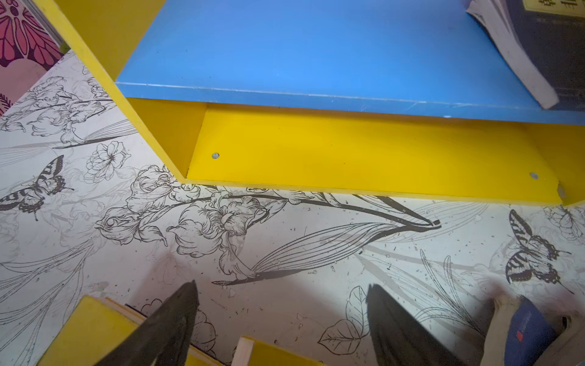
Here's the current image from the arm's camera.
So which is further, pixel (x=196, y=83) or the flower-printed mat seen at (x=285, y=253)? Answer: the flower-printed mat seen at (x=285, y=253)
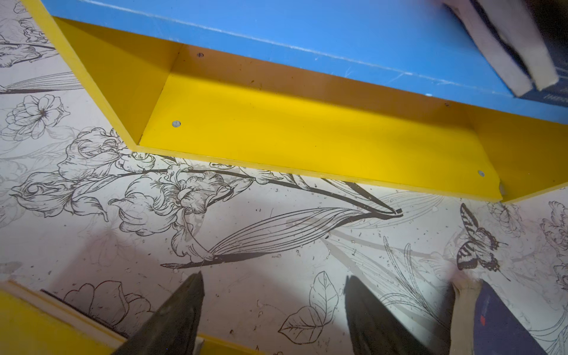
So which is further, pixel (x=108, y=92) or pixel (x=234, y=178)? Answer: pixel (x=234, y=178)
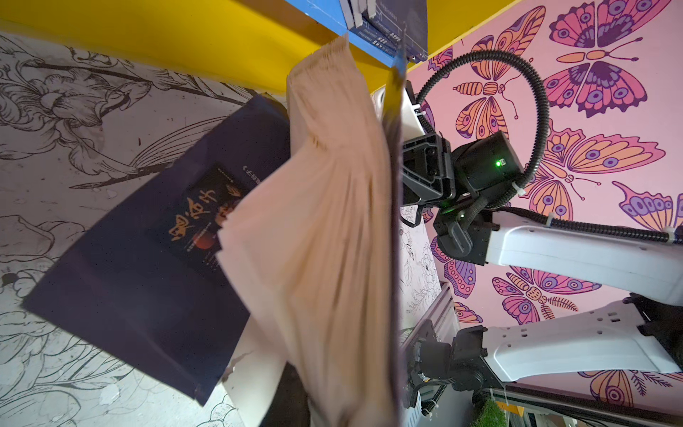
So which is further, pixel (x=600, y=29) or pixel (x=109, y=372)? Answer: pixel (x=600, y=29)
